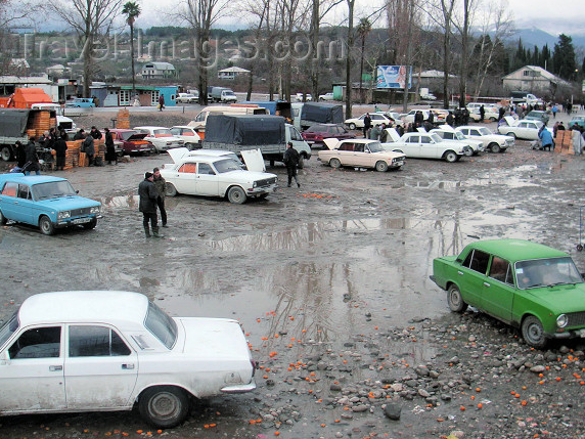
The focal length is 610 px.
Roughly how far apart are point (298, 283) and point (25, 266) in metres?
5.88

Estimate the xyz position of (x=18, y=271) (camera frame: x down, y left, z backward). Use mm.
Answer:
(1073, 5638, -12685)

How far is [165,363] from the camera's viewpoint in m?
6.71

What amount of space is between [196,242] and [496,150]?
23029mm

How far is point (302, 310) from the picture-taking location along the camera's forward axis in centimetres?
1061

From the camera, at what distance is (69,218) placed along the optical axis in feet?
50.7

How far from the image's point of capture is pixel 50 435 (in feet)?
22.0

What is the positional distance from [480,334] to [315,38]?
37.2 meters

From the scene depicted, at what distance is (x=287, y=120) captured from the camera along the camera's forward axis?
3573 cm

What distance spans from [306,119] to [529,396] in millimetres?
31753

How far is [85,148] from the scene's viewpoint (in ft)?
87.2

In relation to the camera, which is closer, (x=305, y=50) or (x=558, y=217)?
(x=558, y=217)

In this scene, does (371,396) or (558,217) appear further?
(558,217)

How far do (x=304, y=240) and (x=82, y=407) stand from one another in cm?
905

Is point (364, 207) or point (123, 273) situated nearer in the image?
point (123, 273)

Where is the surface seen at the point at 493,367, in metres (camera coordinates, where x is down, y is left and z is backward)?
(2.03, -2.76, -8.30)

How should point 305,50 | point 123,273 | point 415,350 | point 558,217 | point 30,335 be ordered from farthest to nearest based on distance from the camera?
1. point 305,50
2. point 558,217
3. point 123,273
4. point 415,350
5. point 30,335

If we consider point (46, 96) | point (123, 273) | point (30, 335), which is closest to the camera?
point (30, 335)

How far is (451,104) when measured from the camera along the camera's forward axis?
70.2 m

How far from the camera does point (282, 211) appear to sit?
18668mm

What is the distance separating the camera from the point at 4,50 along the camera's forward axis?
1560 inches

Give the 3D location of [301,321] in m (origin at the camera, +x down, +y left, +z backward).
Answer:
(1.69, -0.15, -10.08)

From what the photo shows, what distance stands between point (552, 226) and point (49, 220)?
43.8 feet
